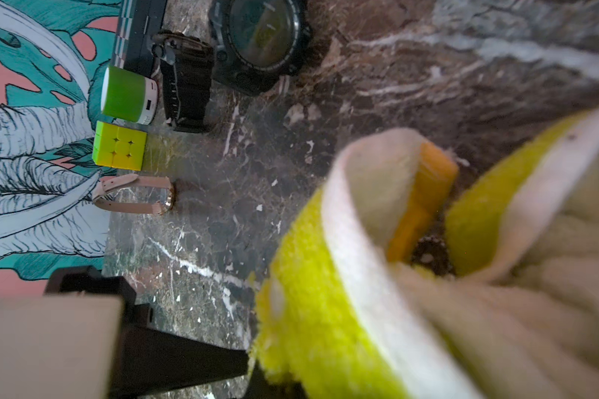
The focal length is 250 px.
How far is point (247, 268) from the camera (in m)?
0.166
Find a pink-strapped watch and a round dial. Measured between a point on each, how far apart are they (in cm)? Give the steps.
Pink-strapped watch: at (131, 180), depth: about 24.0 cm
Round dial: at (260, 13), depth: about 12.6 cm
Difference across the image: about 15.6 cm
Depth difference = 24.0 - 12.6 = 11.4 cm
Total distance = sqrt(difference across the image^2 + depth difference^2) = sqrt(15.6^2 + 11.4^2) = 19.3 cm
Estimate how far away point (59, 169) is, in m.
0.481
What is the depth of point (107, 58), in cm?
50.1
